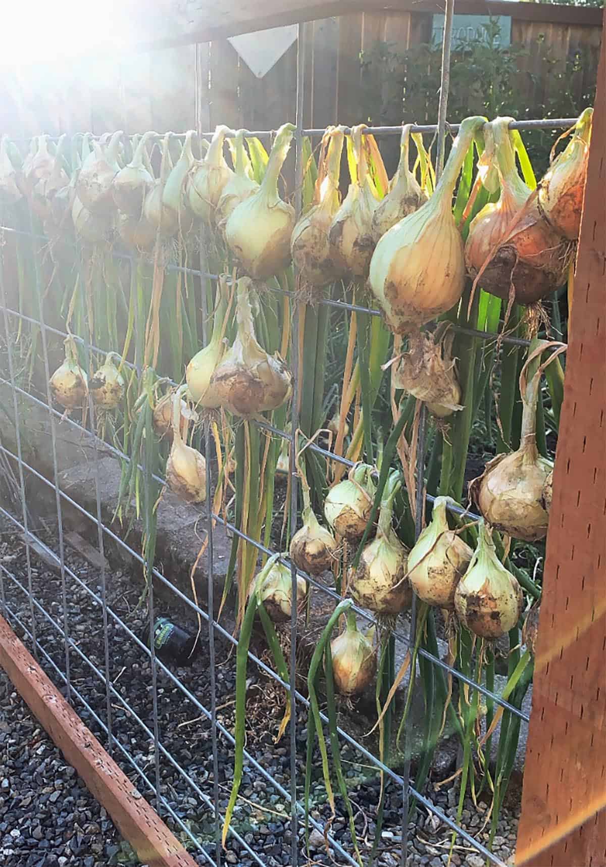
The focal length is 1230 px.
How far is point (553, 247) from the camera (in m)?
1.03
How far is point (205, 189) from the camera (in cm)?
124.5
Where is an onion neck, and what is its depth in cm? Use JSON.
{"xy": [457, 159], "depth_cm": 105.8}
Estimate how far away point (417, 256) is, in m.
1.05
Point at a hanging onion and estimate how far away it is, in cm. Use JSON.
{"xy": [424, 252], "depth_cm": 105.0}
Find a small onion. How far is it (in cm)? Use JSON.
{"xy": [488, 592], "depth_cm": 109.6}
